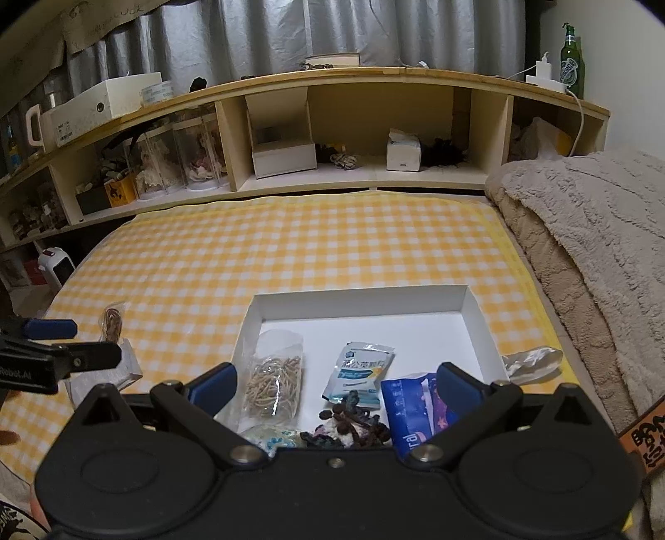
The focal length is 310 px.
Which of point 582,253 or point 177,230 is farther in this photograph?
point 177,230

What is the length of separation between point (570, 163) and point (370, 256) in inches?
17.16

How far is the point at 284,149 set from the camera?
76.9cm

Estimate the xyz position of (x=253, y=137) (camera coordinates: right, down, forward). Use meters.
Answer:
(-0.242, -0.425, 0.777)

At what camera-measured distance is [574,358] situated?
1.198ft

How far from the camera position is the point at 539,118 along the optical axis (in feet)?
2.26

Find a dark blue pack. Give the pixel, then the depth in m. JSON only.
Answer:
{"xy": [410, 409], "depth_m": 0.274}

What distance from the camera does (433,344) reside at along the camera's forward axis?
16.11 inches

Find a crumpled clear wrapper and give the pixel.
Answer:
(532, 362)

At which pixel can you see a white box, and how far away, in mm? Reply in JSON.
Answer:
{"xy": [362, 305], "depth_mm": 447}

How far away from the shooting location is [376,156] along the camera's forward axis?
870 mm

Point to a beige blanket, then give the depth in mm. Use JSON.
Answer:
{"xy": [590, 258], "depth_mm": 358}

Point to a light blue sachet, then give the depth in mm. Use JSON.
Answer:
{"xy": [360, 372], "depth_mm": 365}

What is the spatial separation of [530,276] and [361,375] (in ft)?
1.24

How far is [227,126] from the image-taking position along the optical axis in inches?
25.74

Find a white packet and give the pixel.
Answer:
(125,366)

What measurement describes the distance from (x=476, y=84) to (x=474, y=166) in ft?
1.01

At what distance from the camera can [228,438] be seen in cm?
6.1

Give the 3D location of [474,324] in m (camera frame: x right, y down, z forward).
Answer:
(0.187, 0.051, 0.399)

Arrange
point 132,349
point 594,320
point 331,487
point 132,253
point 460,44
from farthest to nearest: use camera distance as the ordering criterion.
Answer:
point 460,44 → point 132,253 → point 132,349 → point 594,320 → point 331,487

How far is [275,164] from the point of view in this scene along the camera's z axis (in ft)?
2.58

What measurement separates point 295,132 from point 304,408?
0.77m

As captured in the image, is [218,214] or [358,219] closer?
[358,219]
